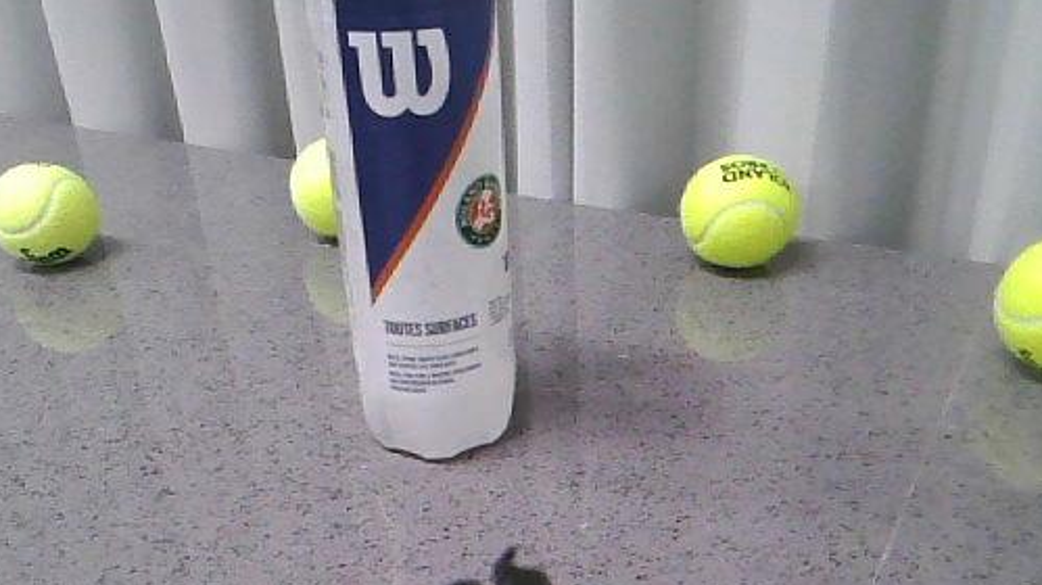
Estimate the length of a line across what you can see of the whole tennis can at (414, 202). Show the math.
True size: about 6.7 cm
Opposite edges: (340, 207), (504, 196)
Size in pixels = sqrt((504 - 340)^2 + (207 - 196)^2) = 164 px
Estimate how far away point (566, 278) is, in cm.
63.7
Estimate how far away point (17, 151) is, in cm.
94.2
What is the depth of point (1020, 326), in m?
0.491
